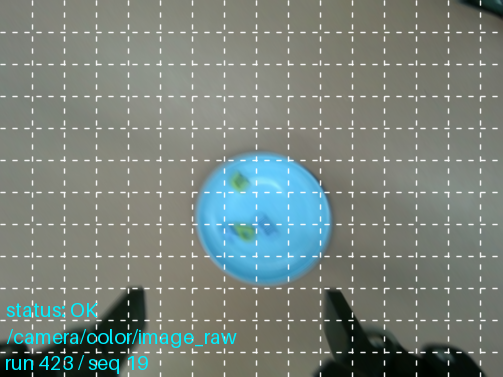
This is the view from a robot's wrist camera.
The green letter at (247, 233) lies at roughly 481 mm from the camera.
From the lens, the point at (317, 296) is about 490 mm away.
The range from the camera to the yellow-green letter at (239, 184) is 466 mm.
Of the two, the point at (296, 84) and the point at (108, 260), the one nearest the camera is the point at (296, 84).
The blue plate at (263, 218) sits 468 mm from the camera.
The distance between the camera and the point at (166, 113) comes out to 471 mm.
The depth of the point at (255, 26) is 436 mm.
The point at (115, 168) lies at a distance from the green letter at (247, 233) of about 241 mm.
